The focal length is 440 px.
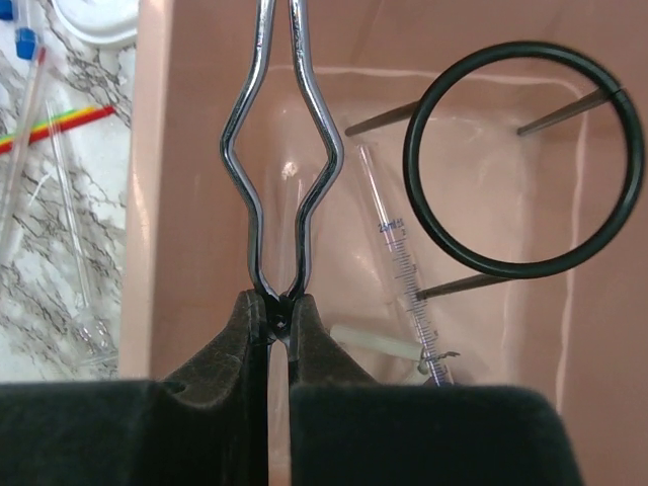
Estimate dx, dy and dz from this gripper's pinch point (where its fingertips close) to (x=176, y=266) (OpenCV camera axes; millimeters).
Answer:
(-40, -11, 8)

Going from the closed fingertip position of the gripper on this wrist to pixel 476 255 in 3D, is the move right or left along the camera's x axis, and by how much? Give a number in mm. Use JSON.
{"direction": "right", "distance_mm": 67}

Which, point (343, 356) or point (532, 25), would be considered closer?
point (343, 356)

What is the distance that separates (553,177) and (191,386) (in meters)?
0.250

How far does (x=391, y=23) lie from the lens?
0.614 feet

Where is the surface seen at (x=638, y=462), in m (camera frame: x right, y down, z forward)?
(0.130, 0.091, 0.187)

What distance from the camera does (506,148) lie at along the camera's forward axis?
0.904 ft

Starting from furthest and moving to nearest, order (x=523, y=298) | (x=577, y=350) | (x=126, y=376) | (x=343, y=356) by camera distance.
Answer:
(x=523, y=298), (x=577, y=350), (x=126, y=376), (x=343, y=356)

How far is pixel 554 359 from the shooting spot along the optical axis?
246mm

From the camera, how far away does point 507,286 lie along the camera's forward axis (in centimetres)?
27.7

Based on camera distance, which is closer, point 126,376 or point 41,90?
point 126,376

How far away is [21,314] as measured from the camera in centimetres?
28.3

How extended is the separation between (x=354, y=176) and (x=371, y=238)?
0.040 meters

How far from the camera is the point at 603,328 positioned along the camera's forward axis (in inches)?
8.41

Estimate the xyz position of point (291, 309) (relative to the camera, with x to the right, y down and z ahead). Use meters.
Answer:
(-0.010, 0.019, 0.126)

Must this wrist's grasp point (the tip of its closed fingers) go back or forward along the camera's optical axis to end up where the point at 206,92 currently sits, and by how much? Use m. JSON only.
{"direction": "forward", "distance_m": 0.019}

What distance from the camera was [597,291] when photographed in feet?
0.721

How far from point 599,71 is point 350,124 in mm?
142

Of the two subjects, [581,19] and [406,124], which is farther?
[406,124]

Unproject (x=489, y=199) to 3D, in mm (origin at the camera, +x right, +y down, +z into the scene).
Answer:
(102, -26, 276)

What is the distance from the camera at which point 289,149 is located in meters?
0.273

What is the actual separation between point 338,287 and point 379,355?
0.048 metres

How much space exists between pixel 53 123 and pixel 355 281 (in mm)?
222

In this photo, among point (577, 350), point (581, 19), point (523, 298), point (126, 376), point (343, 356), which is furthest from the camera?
point (523, 298)

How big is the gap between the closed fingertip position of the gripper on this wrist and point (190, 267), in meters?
0.045

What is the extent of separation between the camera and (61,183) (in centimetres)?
28.0

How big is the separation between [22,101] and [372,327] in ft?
0.892
